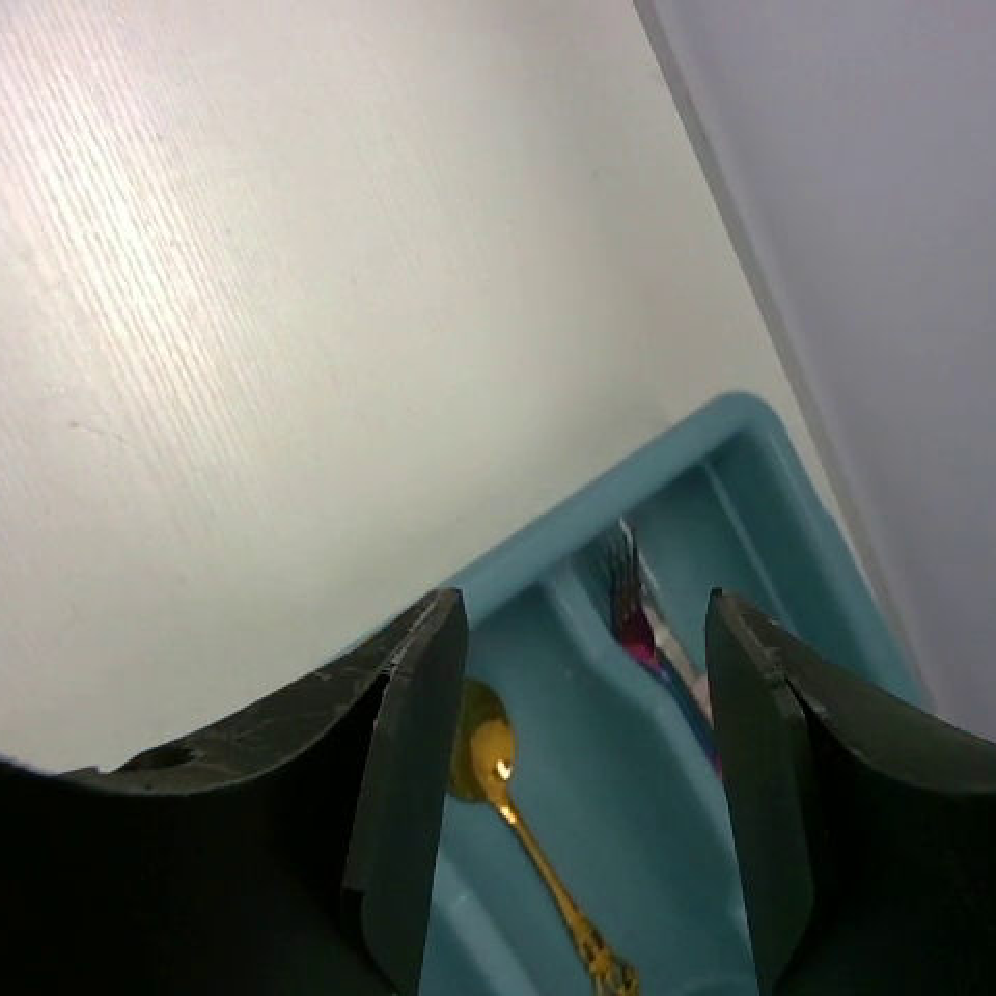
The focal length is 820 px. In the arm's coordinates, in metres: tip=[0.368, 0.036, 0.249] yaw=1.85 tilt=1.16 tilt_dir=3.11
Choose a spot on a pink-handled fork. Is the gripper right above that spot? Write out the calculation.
Pink-handled fork: pixel (631, 606)
Going straight down, the gripper lands at: (262, 640)
Offset right in the picture ~ 0.183 m
Offset up in the picture ~ 0.020 m
Picture right, in the arm's axes = (cos(yaw), sin(yaw)) = (cos(1.85), sin(1.85)) = (-0.276, 0.961)
Picture up, in the arm's axes = (-sin(yaw), cos(yaw)) = (-0.961, -0.276)
Move = offset right * picture right + offset up * picture up = 0.183 * (-0.276, 0.961) + 0.020 * (-0.961, -0.276) = (-0.070, 0.170) m
New position = tip + move = (0.368, 0.036) + (-0.070, 0.170) = (0.298, 0.206) m
Length of the move = sqrt((-0.070)**2 + 0.170**2) = 0.184 m
Lined up (within 0.02 m)? 0.184 >= 0.02, so no
